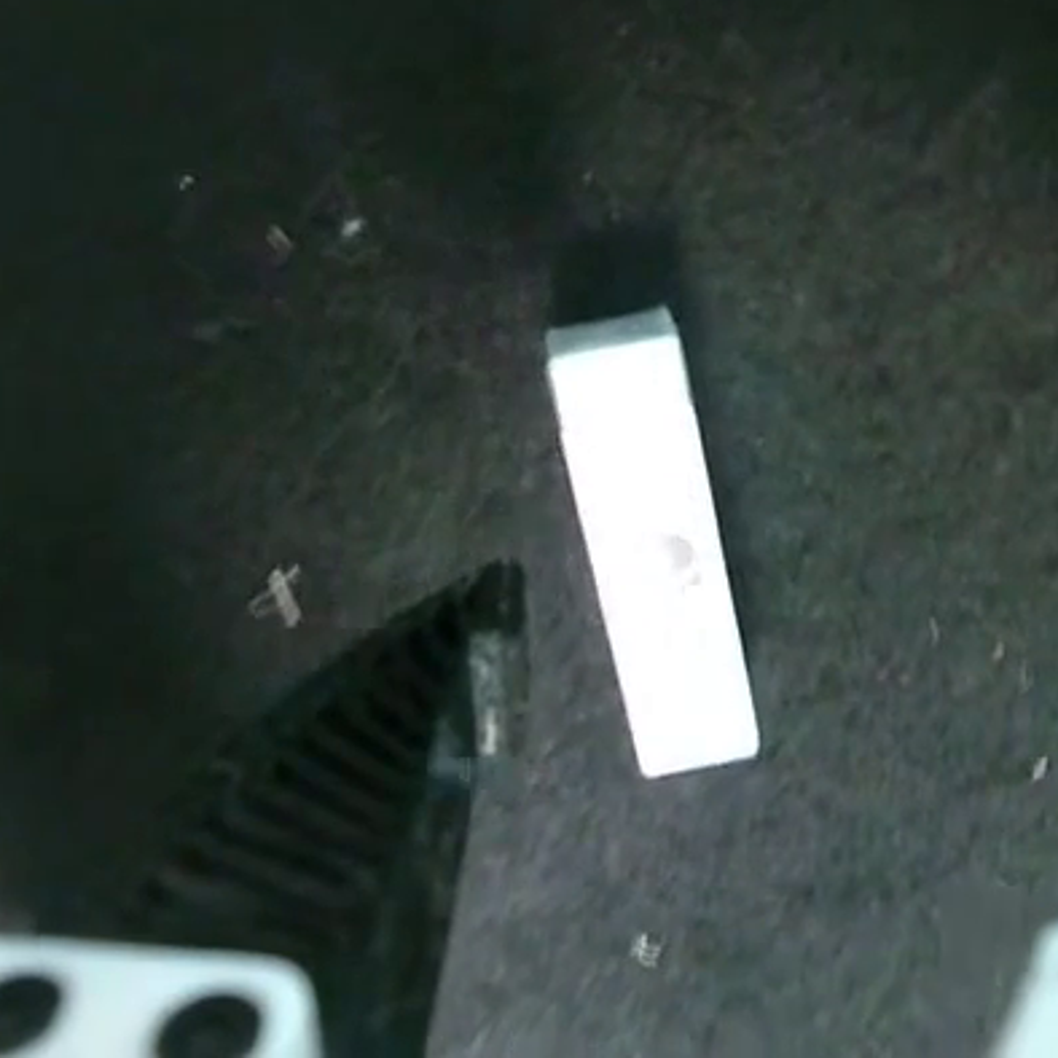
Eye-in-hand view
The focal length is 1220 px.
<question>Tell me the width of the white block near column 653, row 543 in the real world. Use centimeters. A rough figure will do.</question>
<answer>2cm</answer>
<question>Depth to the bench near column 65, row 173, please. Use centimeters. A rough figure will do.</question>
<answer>16cm</answer>
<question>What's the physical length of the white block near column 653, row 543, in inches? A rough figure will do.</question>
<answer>3in</answer>
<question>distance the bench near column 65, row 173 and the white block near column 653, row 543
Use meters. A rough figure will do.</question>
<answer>0.09m</answer>
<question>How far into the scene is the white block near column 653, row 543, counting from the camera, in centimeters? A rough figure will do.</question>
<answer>17cm</answer>
